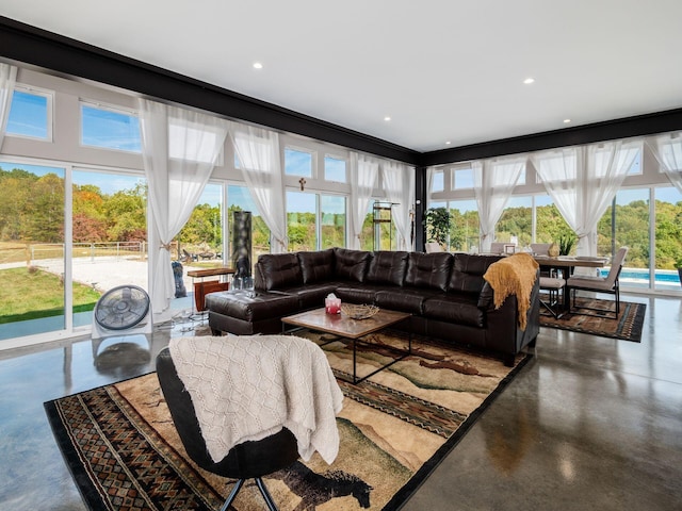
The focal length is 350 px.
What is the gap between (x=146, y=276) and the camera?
15.8 feet

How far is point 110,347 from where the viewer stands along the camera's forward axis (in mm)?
3789

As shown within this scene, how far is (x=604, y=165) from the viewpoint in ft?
22.3

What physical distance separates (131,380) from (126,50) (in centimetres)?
332

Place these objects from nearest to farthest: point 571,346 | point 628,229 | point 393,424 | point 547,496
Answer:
1. point 547,496
2. point 393,424
3. point 571,346
4. point 628,229

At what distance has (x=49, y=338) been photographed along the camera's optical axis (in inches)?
158

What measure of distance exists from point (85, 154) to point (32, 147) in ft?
1.61

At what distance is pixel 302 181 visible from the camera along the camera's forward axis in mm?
6594

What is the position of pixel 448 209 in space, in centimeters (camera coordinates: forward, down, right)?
(909, -121, 279)

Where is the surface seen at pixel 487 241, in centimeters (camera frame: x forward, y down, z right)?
(833, -34, 350)

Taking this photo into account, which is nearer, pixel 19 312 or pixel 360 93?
pixel 19 312

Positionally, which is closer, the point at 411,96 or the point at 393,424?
the point at 393,424

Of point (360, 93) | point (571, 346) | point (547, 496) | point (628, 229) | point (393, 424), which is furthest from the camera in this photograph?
point (628, 229)

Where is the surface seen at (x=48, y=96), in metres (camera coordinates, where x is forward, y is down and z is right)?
(3.98, -1.82, -3.34)

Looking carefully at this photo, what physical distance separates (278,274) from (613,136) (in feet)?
20.2

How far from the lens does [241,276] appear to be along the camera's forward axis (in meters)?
5.27

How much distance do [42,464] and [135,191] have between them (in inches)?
142

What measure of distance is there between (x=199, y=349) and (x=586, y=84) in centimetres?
561

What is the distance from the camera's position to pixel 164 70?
4.11m

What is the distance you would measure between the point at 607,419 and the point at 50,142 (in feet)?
19.1

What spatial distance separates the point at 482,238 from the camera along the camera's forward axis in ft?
27.5

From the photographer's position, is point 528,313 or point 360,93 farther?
point 360,93

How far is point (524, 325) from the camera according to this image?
3203mm
